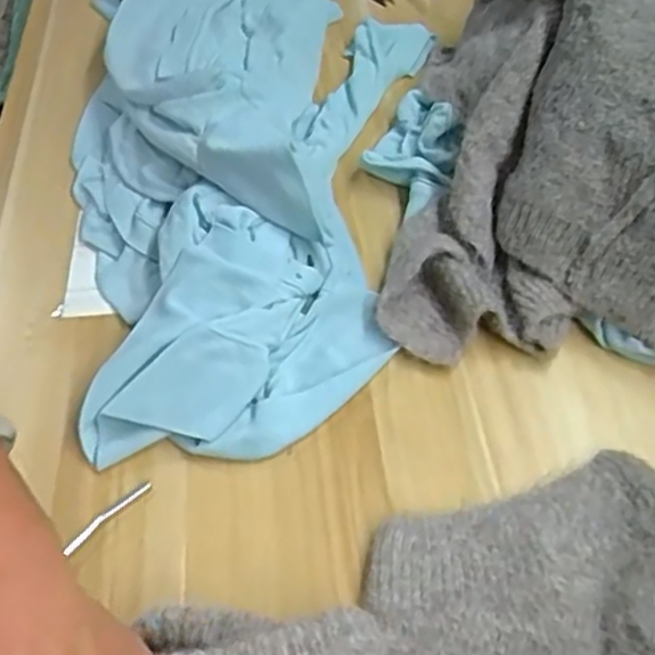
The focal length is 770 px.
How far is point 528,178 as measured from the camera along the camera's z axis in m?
0.61

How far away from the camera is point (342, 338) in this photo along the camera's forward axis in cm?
62.1

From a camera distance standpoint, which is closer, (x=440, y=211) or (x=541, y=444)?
(x=541, y=444)

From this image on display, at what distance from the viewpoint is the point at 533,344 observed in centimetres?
60.2

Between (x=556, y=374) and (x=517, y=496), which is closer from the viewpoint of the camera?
(x=517, y=496)

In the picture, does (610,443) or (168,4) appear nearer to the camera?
(610,443)

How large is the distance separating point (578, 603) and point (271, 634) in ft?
0.62

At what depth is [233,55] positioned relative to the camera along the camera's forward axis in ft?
2.46

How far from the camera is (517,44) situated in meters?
0.66

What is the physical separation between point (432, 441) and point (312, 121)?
14.47 inches

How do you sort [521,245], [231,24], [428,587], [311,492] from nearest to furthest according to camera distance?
[428,587]
[311,492]
[521,245]
[231,24]

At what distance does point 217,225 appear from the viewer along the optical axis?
63.0 centimetres

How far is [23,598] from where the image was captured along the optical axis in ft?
1.14

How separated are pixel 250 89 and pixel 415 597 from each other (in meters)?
0.44

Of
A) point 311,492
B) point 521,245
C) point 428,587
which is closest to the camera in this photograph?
point 428,587

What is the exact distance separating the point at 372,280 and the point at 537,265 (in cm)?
15.0

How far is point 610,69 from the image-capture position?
0.57 metres

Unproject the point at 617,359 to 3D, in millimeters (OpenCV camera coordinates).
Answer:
(228, 25, 604)

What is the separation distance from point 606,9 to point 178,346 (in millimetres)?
421

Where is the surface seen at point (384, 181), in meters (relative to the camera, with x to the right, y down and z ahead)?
(0.055, -0.141, 0.734)

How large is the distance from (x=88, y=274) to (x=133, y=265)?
0.143 ft

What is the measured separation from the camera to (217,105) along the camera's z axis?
663 millimetres

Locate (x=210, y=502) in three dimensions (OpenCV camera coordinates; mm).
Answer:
(-83, 124, 564)
